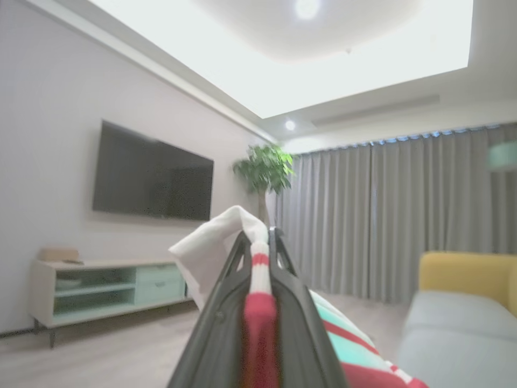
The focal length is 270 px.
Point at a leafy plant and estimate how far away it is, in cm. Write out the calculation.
Position in the image: (265, 168)
Opposite edges: (233, 165), (281, 190)
Size in pixels = sqrt((281 - 233)^2 + (190 - 165)^2) = 54 px
True size: about 69.8 cm
Distance = focal length * true size / size in pixels = 270 * 69.8 / 54 = 349.0 cm
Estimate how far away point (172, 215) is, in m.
2.547
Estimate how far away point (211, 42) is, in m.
2.451
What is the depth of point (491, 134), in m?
2.831
